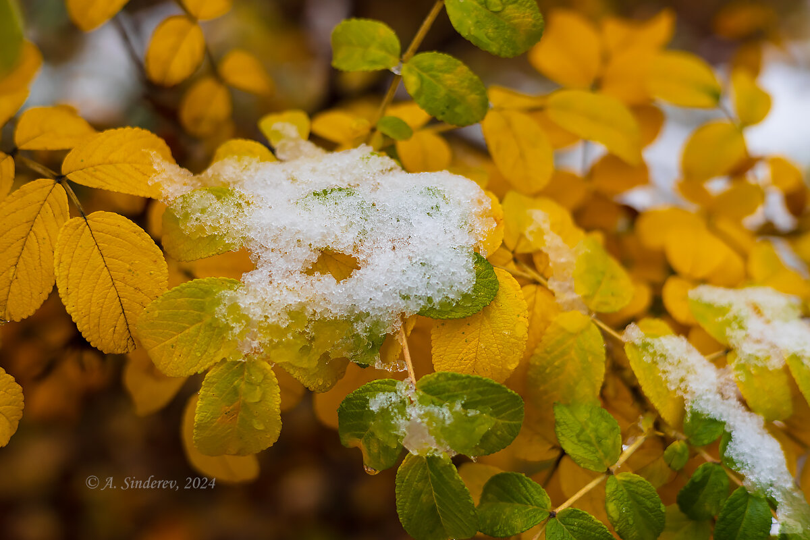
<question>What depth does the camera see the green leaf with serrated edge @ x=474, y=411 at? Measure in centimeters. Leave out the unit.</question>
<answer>14.6</answer>
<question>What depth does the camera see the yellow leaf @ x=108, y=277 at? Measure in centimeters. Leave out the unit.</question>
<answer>15.3</answer>
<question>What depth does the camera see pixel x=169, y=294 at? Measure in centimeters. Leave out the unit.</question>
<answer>14.7</answer>
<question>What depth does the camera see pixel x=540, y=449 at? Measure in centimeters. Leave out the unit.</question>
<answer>18.9</answer>
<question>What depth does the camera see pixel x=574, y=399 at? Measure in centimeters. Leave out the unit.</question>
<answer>17.3</answer>
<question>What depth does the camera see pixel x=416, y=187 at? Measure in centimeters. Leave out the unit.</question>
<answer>17.3</answer>
